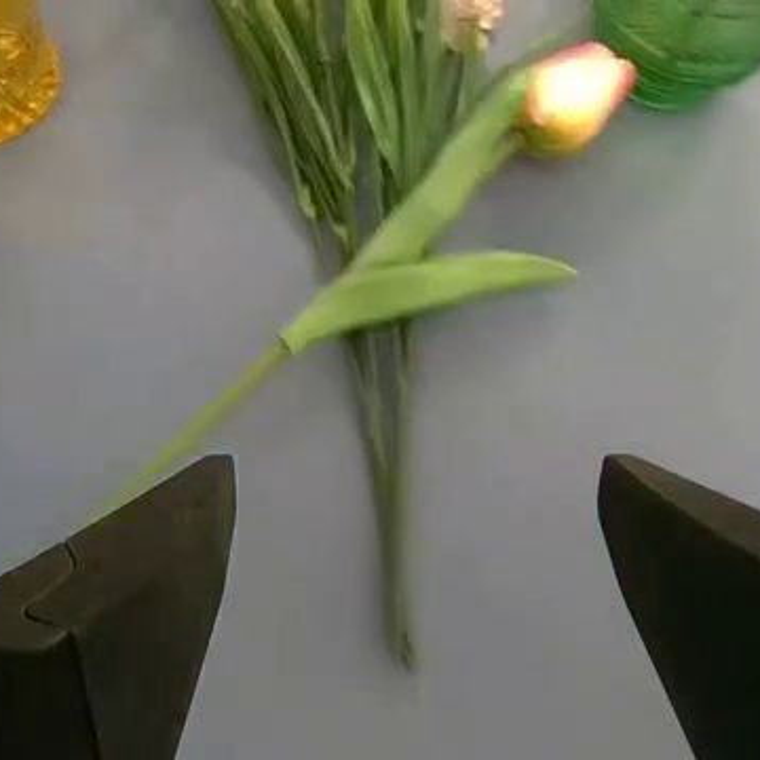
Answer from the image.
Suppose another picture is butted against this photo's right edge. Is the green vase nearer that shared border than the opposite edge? yes
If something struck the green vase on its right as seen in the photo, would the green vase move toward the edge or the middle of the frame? the middle
